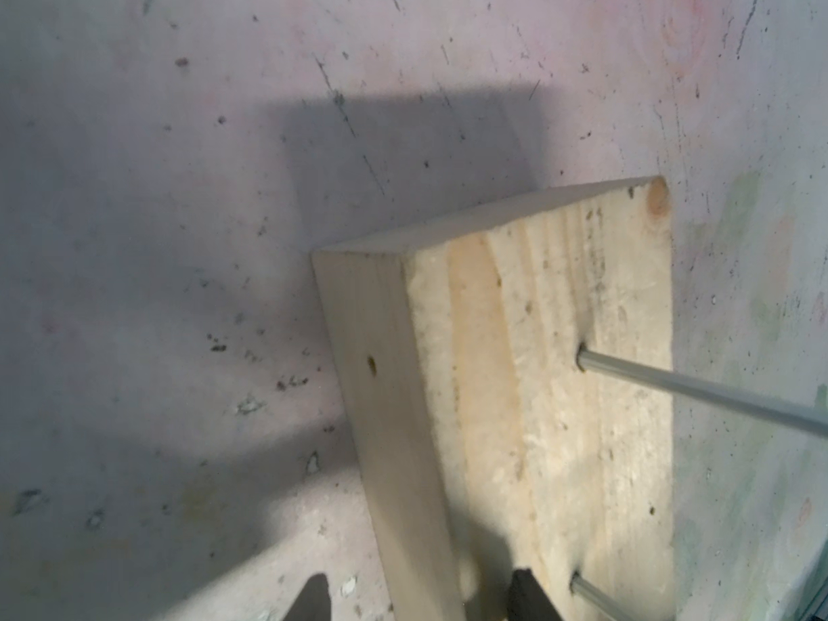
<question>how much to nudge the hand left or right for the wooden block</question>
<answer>I'd say 1.9 centimetres right.</answer>
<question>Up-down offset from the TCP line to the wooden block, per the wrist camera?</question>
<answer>2.5 centimetres up relative to the gripper axis.</answer>
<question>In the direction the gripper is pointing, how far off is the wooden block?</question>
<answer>0.8 centimetres from the fingertips.</answer>
